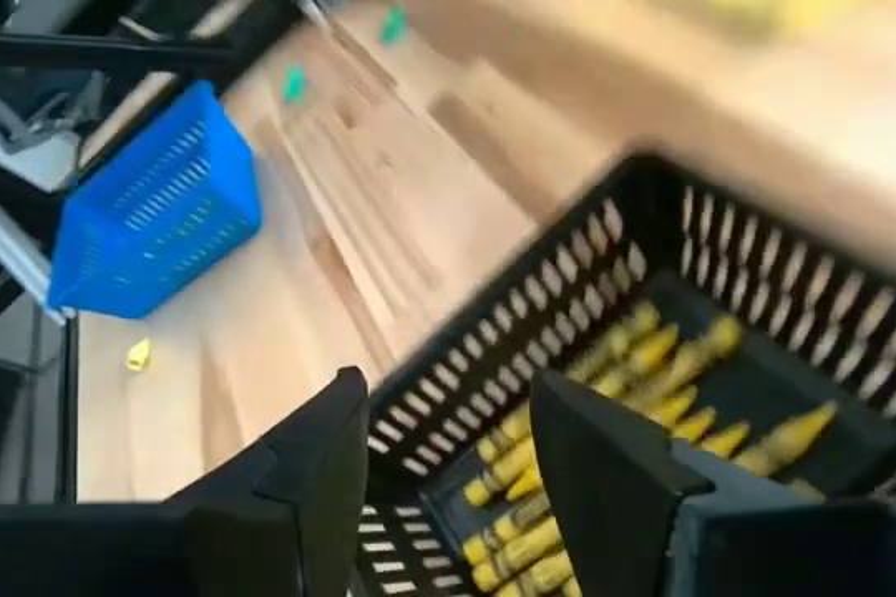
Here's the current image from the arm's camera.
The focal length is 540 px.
1. Distance the end effector must still advance to come level with the black basket at pixel x=531, y=359, in cm? Number only.
7.6
2. What lateral offset separates the black basket at pixel x=531, y=359 from the gripper's fingertips, in cm?
3.3 to the right
3. How far must I translate sideways so my jaws align with the yellow crayons at pixel x=649, y=352, in cm?
7.1 to the right
4. Along the gripper's forward direction, how far do the fingertips have left to the yellow crayons at pixel x=649, y=352, in cm? Number only.
6.8
